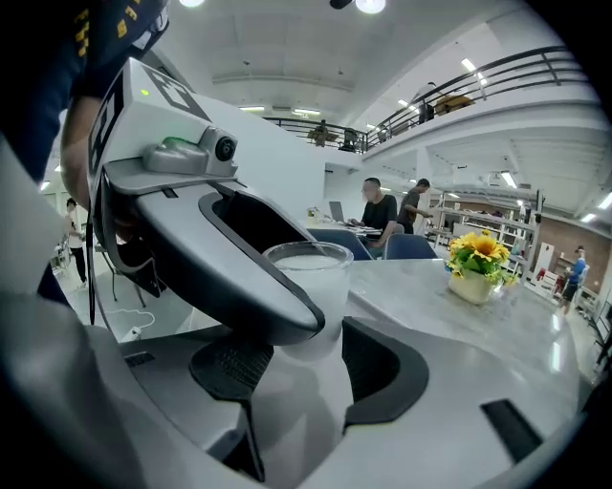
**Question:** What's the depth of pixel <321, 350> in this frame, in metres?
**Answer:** 0.069m

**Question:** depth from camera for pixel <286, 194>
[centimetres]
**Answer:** 272.9cm

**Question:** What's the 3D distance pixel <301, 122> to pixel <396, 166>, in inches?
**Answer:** 133.7in

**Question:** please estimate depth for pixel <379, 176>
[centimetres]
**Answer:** 476.8cm

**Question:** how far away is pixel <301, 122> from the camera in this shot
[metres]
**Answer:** 3.674m

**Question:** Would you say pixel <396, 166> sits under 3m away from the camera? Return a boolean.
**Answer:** false

